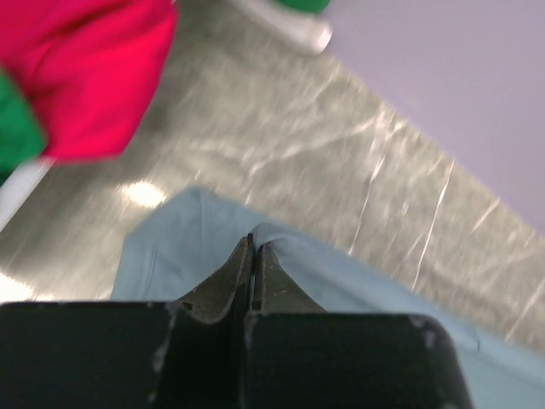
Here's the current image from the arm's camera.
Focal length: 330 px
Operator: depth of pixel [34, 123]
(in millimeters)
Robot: 173 millimetres.
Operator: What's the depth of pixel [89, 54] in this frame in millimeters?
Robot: 184 millimetres.
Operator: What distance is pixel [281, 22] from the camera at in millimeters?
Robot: 331 millimetres.
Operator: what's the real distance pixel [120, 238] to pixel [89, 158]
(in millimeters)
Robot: 122 millimetres.
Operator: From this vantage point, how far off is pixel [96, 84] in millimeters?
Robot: 185 millimetres.
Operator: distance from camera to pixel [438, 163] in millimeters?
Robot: 415 millimetres.
